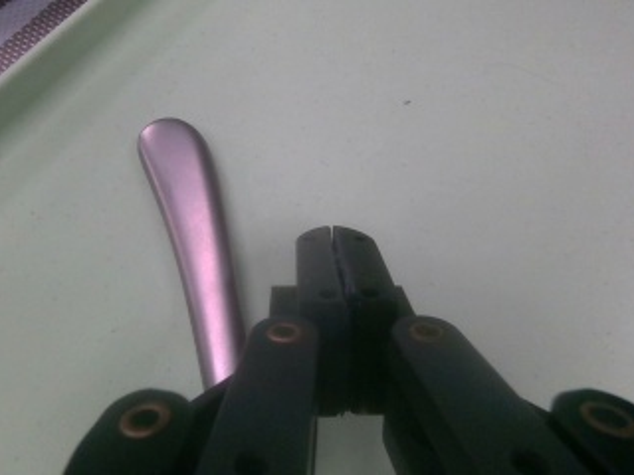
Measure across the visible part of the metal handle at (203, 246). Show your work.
Real span ≈ 1.5 cm
Edge pixels: (175, 255), (228, 240)
Span in the image = √((228 - 175)² + (255 - 240)²) = 55 px
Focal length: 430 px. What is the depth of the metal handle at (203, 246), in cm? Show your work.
Depth = focal length · real span / span in the image = 430 · 1.5 / 55 = 11.7 cm
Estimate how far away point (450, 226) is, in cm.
12.3
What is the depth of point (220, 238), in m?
0.116
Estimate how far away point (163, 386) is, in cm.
10.4
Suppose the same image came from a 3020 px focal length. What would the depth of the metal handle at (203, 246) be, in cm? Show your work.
Depth = focal length · real span / span in the image = 3020 · 1.5 / 55 = 82.4 cm
